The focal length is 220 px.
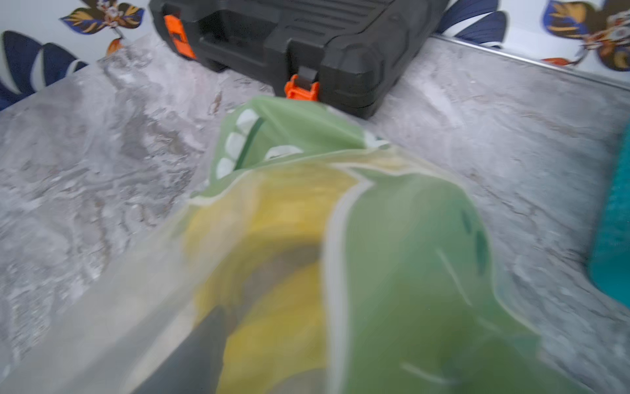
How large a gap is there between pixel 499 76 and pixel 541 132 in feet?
0.32

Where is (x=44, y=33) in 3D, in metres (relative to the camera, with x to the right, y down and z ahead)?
(-0.470, -0.266, 0.395)

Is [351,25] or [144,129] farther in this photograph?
[144,129]

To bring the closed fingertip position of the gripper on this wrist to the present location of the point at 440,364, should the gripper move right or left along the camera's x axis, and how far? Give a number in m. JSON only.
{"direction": "right", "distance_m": 0.069}

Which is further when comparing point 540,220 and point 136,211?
point 136,211

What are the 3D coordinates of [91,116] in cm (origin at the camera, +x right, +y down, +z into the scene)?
(-30.2, -10.0, 31.0)

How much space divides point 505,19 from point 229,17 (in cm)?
39.4

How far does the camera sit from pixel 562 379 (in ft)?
0.45

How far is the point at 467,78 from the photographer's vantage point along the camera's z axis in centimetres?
29.0

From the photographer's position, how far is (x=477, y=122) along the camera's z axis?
0.823 ft

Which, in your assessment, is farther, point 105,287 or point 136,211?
point 136,211

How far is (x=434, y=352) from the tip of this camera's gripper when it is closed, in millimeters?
73

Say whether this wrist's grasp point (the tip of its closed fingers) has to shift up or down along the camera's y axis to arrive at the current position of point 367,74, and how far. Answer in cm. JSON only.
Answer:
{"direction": "up", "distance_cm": 15.4}

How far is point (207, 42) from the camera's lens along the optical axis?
0.30 metres

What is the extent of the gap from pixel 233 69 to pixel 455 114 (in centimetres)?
29.1

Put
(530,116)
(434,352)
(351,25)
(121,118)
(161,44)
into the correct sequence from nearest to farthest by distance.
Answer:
(434,352)
(351,25)
(530,116)
(121,118)
(161,44)

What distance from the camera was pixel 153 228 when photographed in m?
0.21

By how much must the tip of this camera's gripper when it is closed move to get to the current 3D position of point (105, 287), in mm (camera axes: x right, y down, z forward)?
(-168, 23, 90)

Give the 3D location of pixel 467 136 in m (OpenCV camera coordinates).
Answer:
(0.178, -0.057, 0.241)

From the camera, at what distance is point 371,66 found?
0.674ft

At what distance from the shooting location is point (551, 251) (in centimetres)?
17.6

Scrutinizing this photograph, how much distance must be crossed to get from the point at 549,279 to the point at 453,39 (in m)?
0.34

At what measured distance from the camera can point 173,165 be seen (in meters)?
0.25

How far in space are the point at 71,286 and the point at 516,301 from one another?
0.36 meters

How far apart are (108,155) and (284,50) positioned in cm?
24.2

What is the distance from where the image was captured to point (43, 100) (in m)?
0.34

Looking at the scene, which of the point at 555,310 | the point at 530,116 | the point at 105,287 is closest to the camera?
the point at 555,310
